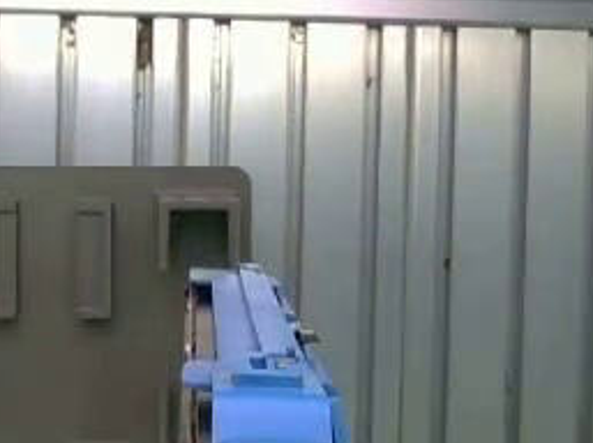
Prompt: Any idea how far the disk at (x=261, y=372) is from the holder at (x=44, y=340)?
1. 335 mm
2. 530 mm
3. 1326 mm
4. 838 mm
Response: 1. 335 mm

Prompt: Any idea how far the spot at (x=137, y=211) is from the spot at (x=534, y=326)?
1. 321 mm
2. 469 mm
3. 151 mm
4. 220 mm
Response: 4. 220 mm

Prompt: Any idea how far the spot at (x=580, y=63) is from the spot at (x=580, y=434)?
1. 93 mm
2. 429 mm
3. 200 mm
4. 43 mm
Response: 3. 200 mm

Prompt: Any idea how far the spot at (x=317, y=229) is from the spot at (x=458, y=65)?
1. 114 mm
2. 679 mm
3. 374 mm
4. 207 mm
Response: 1. 114 mm

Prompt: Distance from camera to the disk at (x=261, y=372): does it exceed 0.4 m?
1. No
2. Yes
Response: 1. No

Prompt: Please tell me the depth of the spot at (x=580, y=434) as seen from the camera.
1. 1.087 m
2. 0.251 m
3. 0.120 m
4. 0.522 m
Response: 4. 0.522 m

